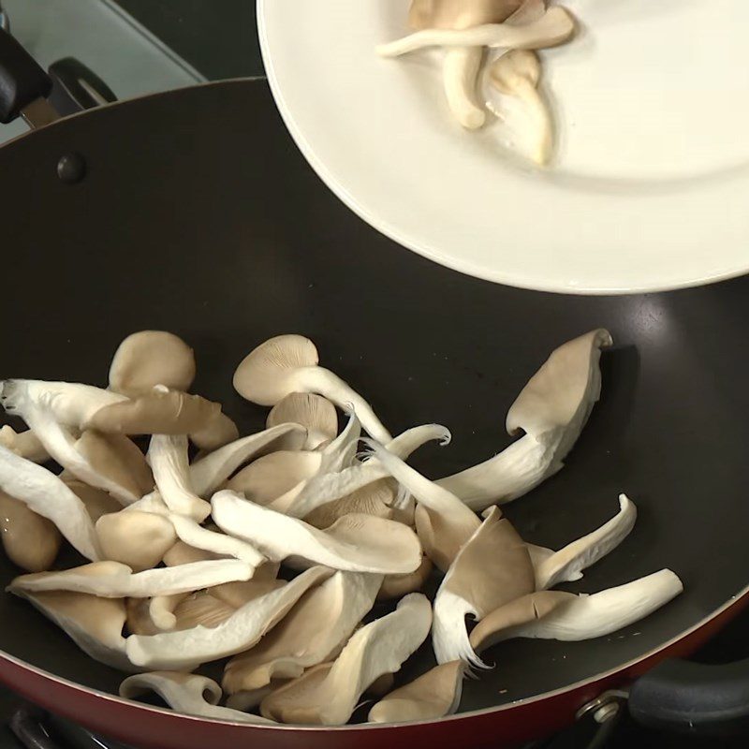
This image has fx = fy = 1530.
[request] How long is the oyster mushroom at (135,581) in reality?
[reply] close to 0.089m
[request] What length does the mushroom cap at (155,415) have?
[reply] Around 0.050m long.
[request] Tell me: the mushroom cap at (155,415) or the mushroom stem at (490,36), which is nearer the camera?
[reply] Pretty sure it's the mushroom stem.
[request] Tell me the distance from the viewpoint to the oyster mushroom at (135,581).
[reply] I'd say 0.560m.
[request] Length of the mushroom stem at (490,36) (longest side)?
[reply] About 0.062m, I think.
